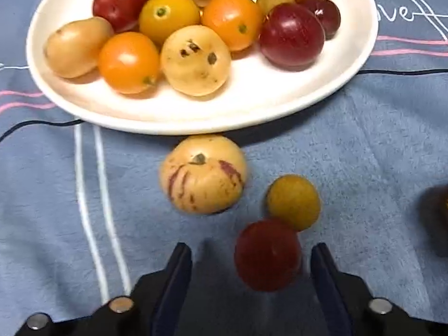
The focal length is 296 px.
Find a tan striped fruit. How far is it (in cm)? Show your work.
Pixel: (202, 181)
Endpoints: (159, 175), (247, 175)
Size in pixels = 247 - 159 = 88 px
Actual size ≈ 4.0 cm
Depth = focal length × actual size / size in pixels = 296 × 4.0 / 88 = 13.5 cm
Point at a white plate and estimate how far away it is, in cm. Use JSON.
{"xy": [297, 99], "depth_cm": 13.6}
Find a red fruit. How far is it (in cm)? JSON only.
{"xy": [266, 254], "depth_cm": 11.9}
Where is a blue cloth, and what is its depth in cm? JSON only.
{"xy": [394, 137], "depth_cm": 16.7}
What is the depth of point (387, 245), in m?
0.14
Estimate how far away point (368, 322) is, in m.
0.07
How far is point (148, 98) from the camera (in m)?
0.16
